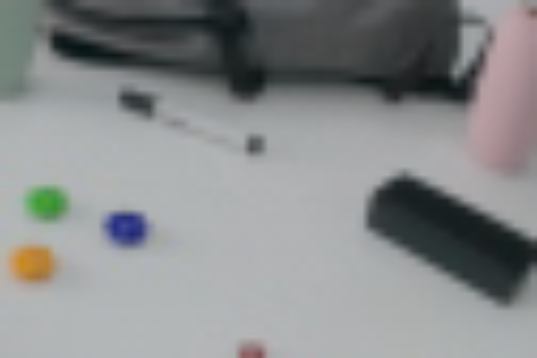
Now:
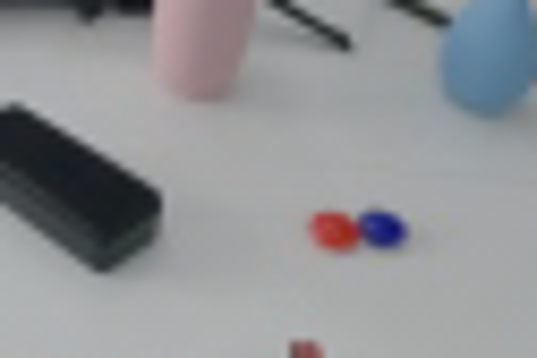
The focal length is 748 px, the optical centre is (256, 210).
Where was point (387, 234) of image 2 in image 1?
out of view
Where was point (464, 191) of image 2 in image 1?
out of view
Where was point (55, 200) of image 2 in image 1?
[471, 250]
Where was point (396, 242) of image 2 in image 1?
out of view
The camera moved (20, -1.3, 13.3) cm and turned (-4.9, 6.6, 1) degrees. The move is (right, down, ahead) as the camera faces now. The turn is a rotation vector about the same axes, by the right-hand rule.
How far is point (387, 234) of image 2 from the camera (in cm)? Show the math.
Same point in image 1: out of view, so can't triangulate
Depth ~ 46.1 cm
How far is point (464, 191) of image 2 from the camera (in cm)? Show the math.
Same point in image 1: out of view, so can't triangulate
Depth ~ 54.2 cm
